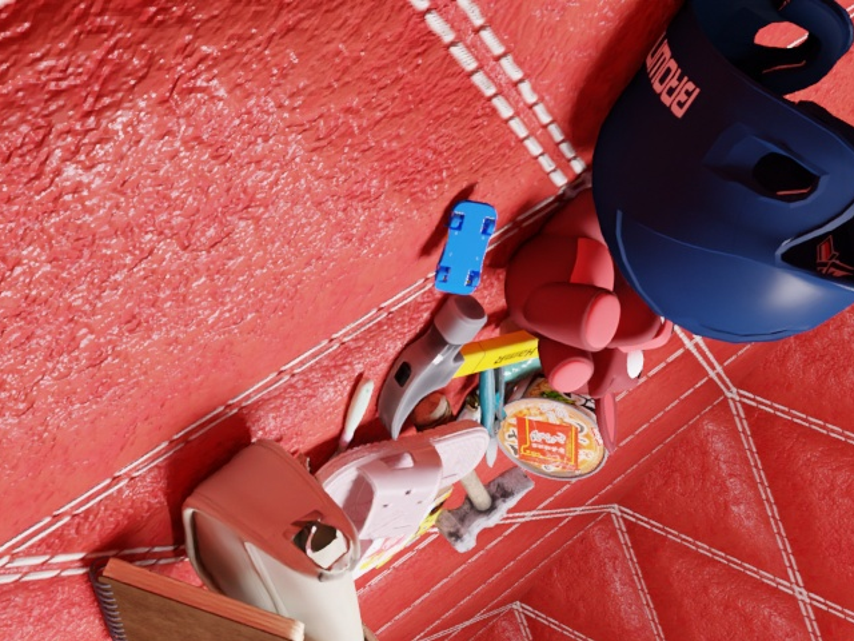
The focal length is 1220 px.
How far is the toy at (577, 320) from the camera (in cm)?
103.4
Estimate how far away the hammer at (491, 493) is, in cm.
131.0
